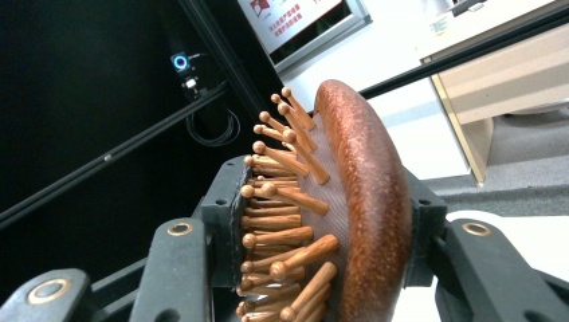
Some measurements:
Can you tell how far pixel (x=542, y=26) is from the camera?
74.7 cm
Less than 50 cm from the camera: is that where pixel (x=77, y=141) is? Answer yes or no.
no
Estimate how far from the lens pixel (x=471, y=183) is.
139.9 cm
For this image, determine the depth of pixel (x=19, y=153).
99.3 cm
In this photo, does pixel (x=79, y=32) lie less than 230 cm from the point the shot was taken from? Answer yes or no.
yes
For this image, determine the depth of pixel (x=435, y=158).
142.9 cm
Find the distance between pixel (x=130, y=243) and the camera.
116.8 cm
